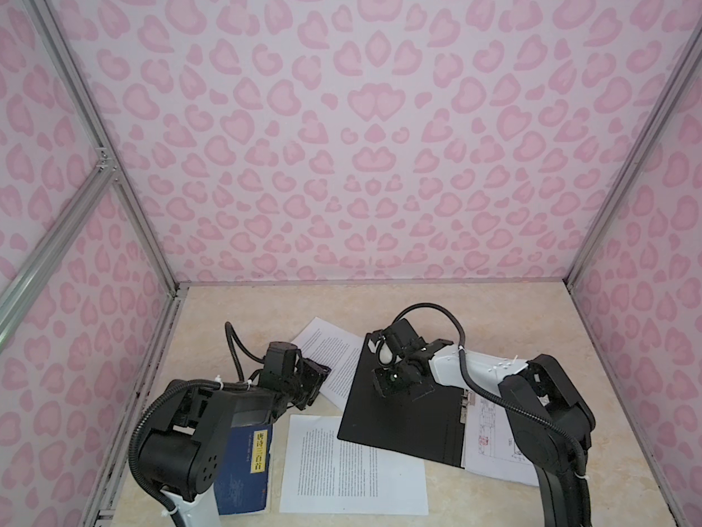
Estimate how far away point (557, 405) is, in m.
0.572
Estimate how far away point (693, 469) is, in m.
0.848
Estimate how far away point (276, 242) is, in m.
1.165
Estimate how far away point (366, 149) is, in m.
0.972
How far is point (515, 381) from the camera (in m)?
0.559
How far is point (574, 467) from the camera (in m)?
0.574
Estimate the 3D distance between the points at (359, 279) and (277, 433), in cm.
53.3
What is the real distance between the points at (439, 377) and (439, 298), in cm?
50.8
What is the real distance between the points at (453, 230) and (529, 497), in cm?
67.0
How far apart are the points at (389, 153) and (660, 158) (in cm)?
59.2
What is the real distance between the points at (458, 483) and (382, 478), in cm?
15.9
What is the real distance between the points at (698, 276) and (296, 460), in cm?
90.1
